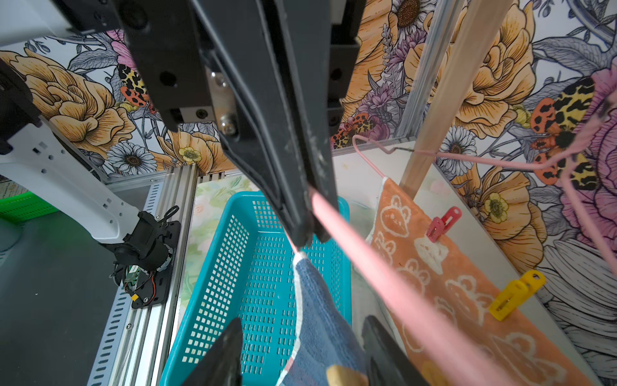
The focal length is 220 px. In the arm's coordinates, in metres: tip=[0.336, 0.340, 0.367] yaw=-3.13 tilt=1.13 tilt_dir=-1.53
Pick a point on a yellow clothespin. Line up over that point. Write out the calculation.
Yellow clothespin: pixel (523, 287)
Spot straight below the gripper: (317, 368)
Offset right in the image ≈ 0.174 m
Offset up in the image ≈ 0.040 m
Image right, in the arm's axes = (cos(yaw), sin(yaw)) = (cos(-3.13), sin(-3.13)) = (-1.000, -0.012)
Image up, in the arm's axes = (-sin(yaw), cos(yaw)) = (0.012, -1.000)
Move = offset right × image right + offset up × image up = 0.174 × (-1.000, -0.012) + 0.040 × (0.012, -1.000) = (-0.174, -0.042) m
New position = tip + move = (0.336, 0.340) + (-0.174, -0.042) = (0.162, 0.298) m
Length of the move = √((-0.174)² + (-0.042)²) = 0.179 m
Lined up before the move (within 0.02 m)? 0.179 ≥ 0.02, so no
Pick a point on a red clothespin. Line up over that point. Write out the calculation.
Red clothespin: pixel (440, 225)
Spot straight below the gripper: (317, 368)
Offset right in the image ≈ 0.140 m
Offset up in the image ≈ 0.107 m
Image right, in the arm's axes = (cos(yaw), sin(yaw)) = (cos(-3.13), sin(-3.13)) = (-1.000, -0.012)
Image up, in the arm's axes = (-sin(yaw), cos(yaw)) = (0.012, -1.000)
Move = offset right × image right + offset up × image up = 0.140 × (-1.000, -0.012) + 0.107 × (0.012, -1.000) = (-0.139, -0.109) m
New position = tip + move = (0.336, 0.340) + (-0.139, -0.109) = (0.197, 0.231) m
Length of the move = √((-0.139)² + (-0.109)²) = 0.177 m
Lined up before the move (within 0.02 m)? 0.177 ≥ 0.02, so no
